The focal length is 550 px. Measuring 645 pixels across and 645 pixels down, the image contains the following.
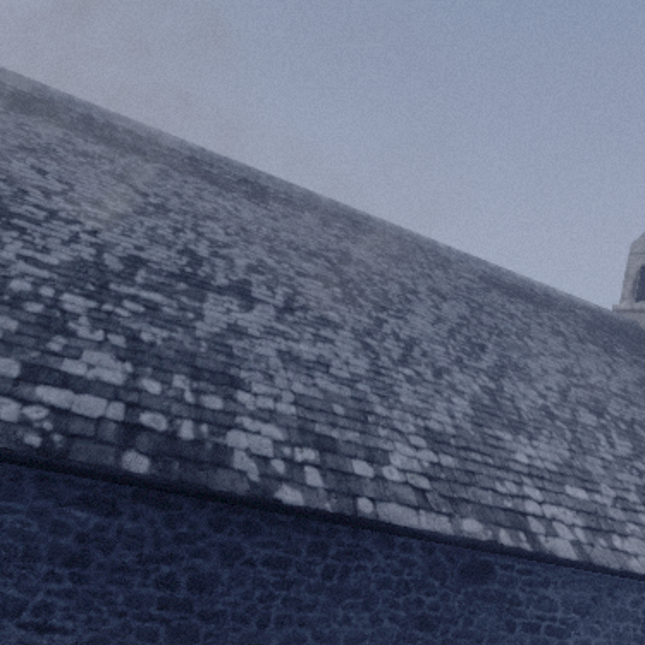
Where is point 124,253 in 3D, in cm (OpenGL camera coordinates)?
(-337, 118, -897)

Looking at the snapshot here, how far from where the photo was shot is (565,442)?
11.7m

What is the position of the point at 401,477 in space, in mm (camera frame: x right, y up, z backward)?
(1135, -2276, -8596)

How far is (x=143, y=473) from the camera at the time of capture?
20.7 feet

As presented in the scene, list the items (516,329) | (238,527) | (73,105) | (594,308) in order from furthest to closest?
(594,308) > (516,329) > (73,105) > (238,527)

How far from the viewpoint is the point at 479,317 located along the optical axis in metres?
14.0

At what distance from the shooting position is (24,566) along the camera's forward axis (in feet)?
19.6

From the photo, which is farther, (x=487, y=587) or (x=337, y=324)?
(x=337, y=324)

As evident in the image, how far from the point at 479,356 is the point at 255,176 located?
22.3ft

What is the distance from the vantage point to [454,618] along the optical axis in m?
8.60

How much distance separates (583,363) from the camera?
15.0 m

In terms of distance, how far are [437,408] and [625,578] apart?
4042mm

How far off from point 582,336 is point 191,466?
43.2ft

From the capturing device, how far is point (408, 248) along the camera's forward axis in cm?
1520

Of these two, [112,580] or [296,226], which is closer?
[112,580]

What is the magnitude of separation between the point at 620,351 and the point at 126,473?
15.2 meters

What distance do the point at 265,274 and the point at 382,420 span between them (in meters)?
3.56

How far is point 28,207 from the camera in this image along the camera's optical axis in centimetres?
860

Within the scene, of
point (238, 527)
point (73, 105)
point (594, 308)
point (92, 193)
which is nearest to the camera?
point (238, 527)

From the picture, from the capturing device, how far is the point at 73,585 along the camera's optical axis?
6.21 m

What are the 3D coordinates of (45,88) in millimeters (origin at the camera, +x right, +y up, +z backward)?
(-6212, 5251, -11396)

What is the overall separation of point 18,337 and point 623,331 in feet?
58.3

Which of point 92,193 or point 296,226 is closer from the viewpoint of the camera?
point 92,193
